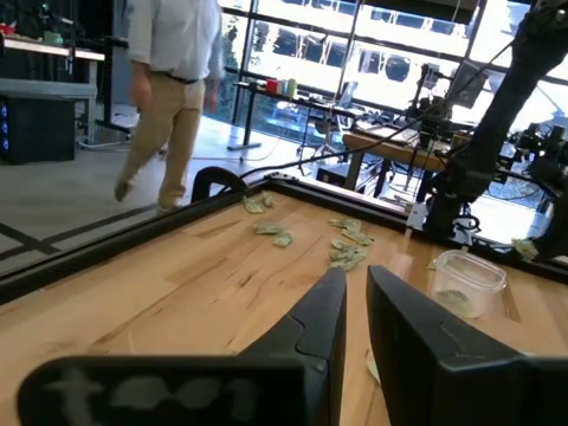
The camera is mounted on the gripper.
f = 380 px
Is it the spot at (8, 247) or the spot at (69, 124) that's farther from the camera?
spot at (69, 124)
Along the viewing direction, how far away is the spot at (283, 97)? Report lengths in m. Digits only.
3.62
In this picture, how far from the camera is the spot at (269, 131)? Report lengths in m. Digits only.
4.16
